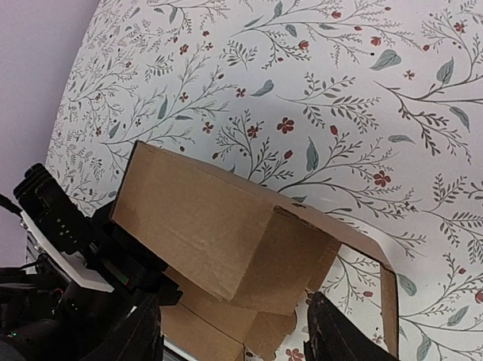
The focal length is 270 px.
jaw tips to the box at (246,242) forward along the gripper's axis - 42 millimetres
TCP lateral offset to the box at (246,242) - Right by 7 millimetres
